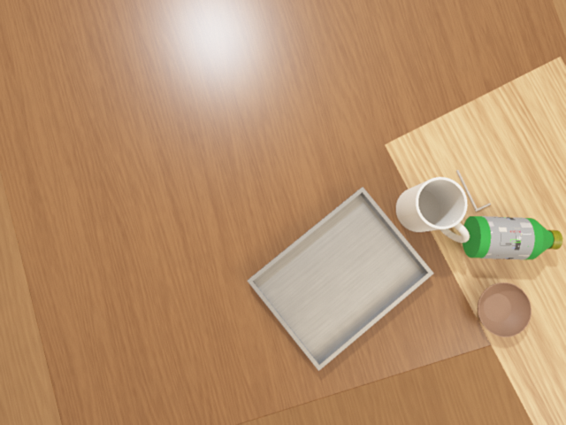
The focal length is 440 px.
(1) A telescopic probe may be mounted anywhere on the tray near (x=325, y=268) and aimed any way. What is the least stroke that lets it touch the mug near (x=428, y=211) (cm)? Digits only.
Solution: 1.7
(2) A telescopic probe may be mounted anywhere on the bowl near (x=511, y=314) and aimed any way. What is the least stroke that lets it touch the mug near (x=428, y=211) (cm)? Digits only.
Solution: 8.6
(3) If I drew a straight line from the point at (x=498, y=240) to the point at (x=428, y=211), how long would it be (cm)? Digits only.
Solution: 11.1
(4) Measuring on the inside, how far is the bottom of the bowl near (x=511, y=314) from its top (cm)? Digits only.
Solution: 2.2
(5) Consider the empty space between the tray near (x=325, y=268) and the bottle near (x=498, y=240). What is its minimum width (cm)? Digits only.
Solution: 6.1
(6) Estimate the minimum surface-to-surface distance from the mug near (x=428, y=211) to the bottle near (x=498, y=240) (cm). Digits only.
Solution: 1.7
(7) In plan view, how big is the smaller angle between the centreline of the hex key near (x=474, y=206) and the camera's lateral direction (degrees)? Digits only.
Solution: 65
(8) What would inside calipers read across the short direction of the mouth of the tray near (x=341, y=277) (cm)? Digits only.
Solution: 15.9
